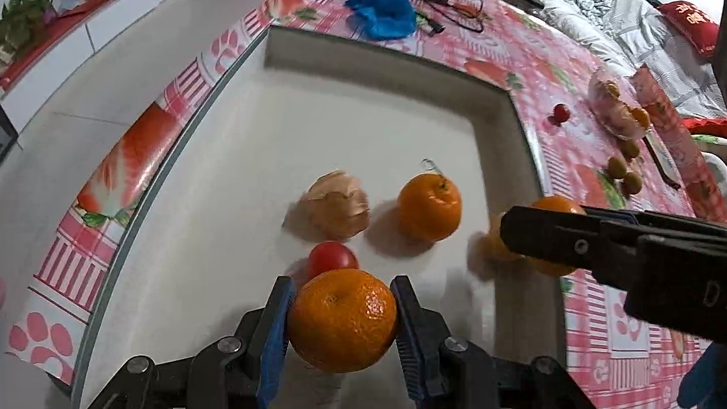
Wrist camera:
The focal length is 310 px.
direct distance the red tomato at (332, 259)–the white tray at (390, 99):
0.15 meters
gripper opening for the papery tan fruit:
0.03 meters
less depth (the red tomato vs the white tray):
the red tomato
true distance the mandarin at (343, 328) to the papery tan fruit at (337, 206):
0.07 meters
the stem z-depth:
0.15 meters
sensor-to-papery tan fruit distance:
0.15 meters
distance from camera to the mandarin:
0.09 meters
